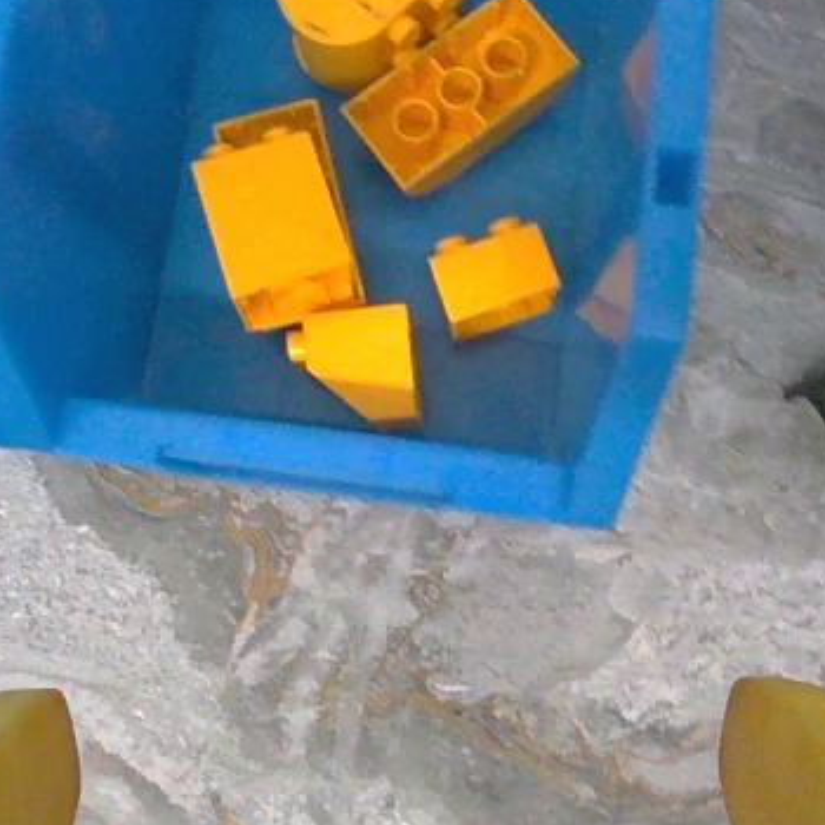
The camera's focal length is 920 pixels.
Left/right direction to push the blue bin at (27, 1) to the yellow brick at (493, 284): right.
The gripper backs away from the yellow lego at (484, 83) by moving to the left.
the on-screen vertical direction for getting the blue bin at (27, 1) to the yellow brick at (493, 284) is down
